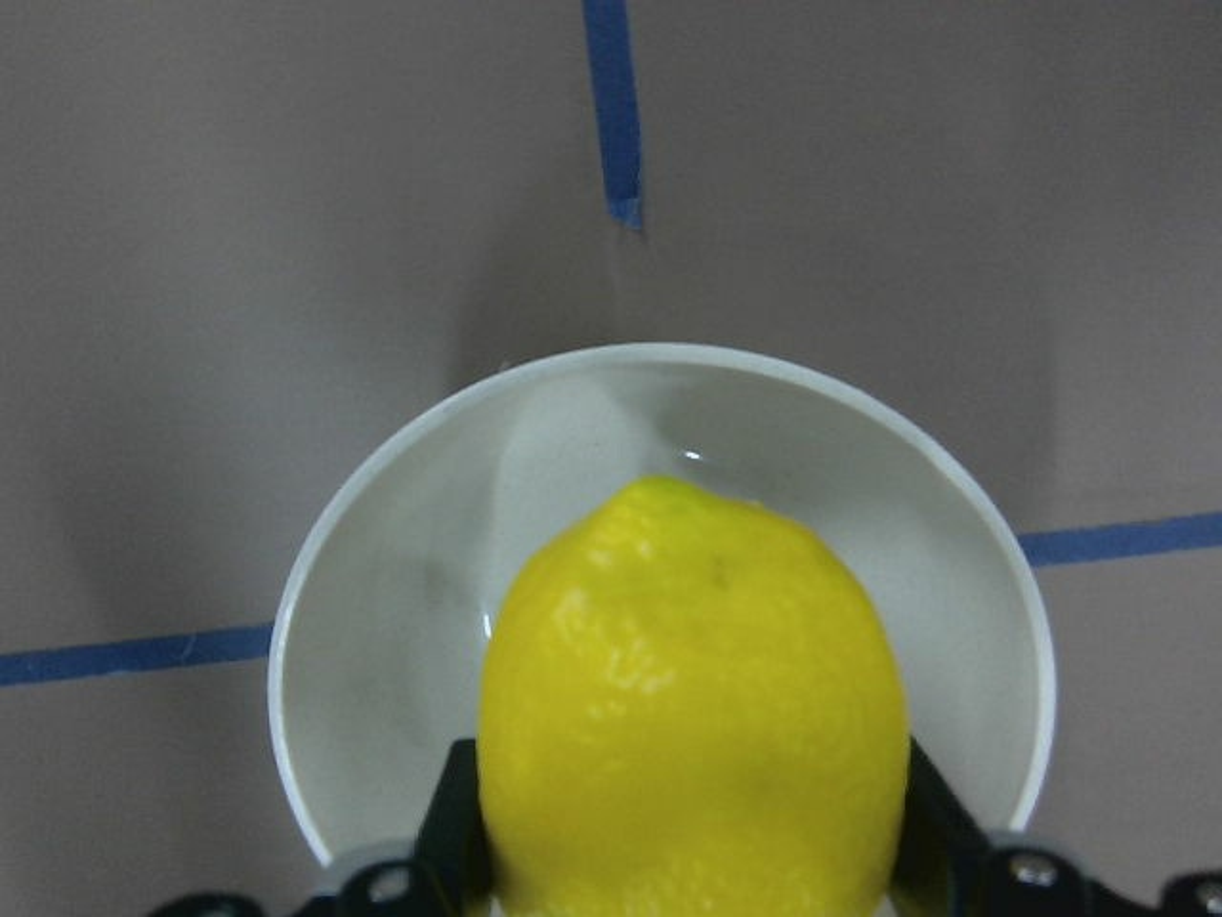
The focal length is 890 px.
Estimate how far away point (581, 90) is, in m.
0.206
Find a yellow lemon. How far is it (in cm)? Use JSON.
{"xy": [694, 721], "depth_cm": 12.8}
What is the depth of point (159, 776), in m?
0.262
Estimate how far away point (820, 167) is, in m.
0.209
